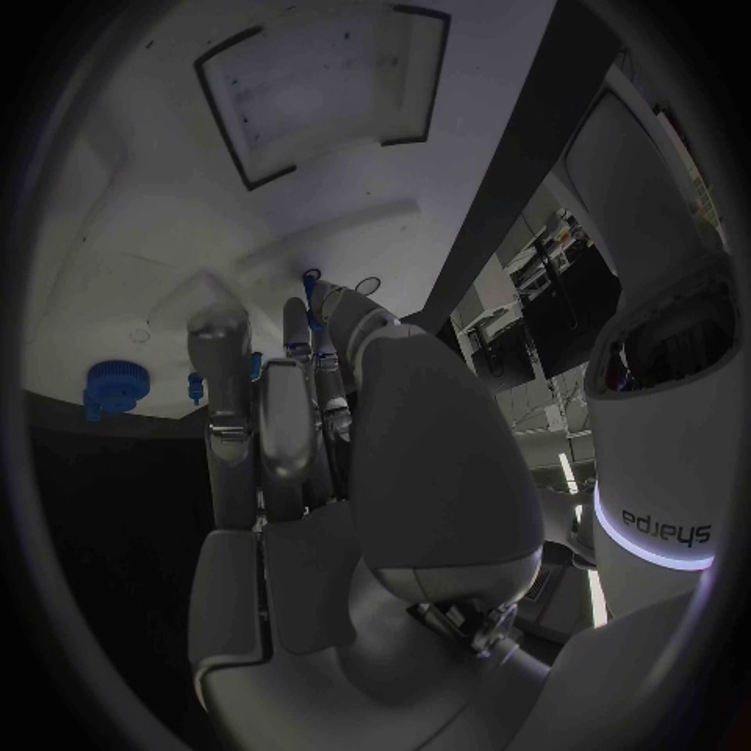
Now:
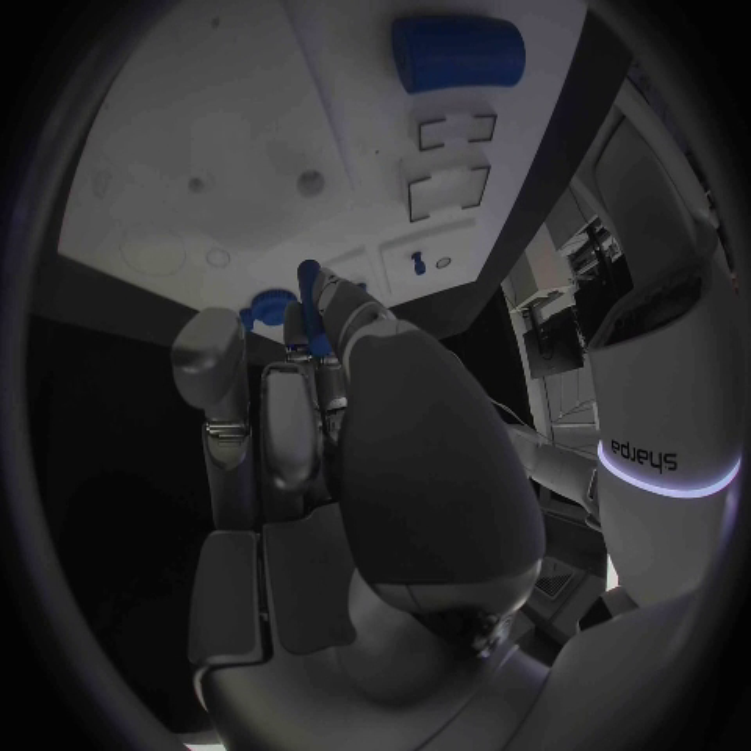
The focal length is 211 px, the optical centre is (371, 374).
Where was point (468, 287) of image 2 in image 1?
[414, 317]
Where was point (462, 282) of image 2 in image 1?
[405, 313]
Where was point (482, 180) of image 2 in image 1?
[434, 73]
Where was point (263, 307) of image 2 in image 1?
[100, 392]
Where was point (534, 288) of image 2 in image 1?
[480, 309]
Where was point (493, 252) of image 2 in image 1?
[447, 269]
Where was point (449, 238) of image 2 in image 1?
[372, 243]
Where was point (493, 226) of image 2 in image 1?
[449, 222]
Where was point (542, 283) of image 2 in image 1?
[487, 303]
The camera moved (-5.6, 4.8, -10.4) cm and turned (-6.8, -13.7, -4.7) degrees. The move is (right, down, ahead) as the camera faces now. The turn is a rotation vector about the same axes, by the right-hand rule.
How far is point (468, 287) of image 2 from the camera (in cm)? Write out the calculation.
In image 1: (414, 317)
Lens distortion: too large to triangulate
Depth ~ 37.0 cm
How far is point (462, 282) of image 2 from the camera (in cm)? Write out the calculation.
In image 1: (405, 313)
Lens distortion: too large to triangulate
Depth ~ 34.0 cm
